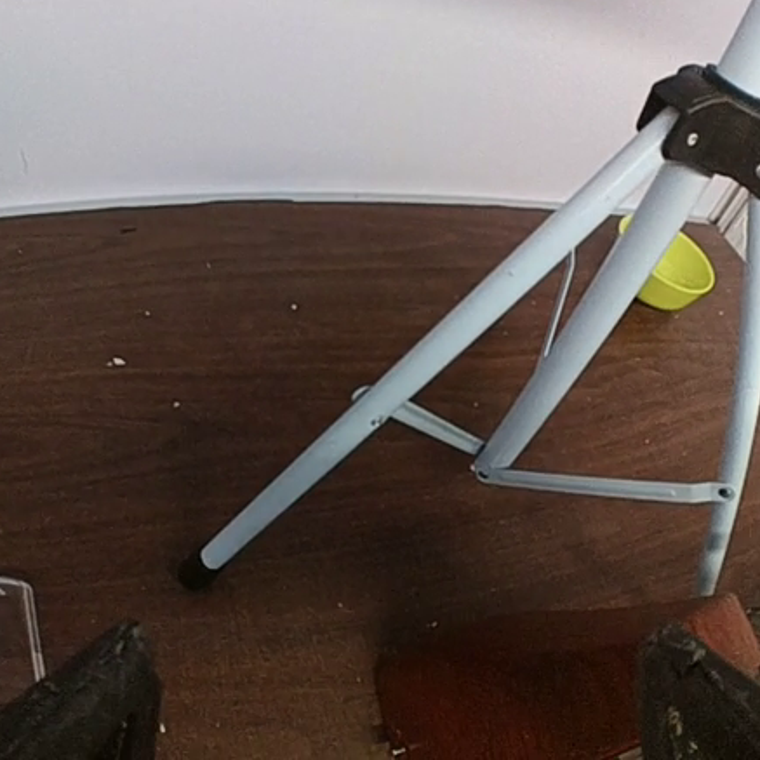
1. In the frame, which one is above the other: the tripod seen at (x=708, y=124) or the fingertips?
In the frame, the tripod seen at (x=708, y=124) is above the fingertips.
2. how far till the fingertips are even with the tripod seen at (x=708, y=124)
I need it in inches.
About 4.4 in along the axis.
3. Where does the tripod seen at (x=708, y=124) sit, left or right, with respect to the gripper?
Pretty sure it's right.
